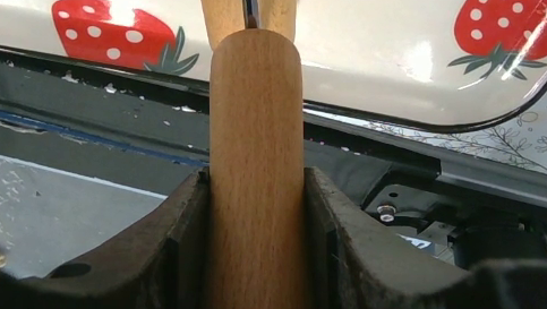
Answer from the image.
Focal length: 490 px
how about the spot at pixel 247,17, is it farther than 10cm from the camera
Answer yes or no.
yes
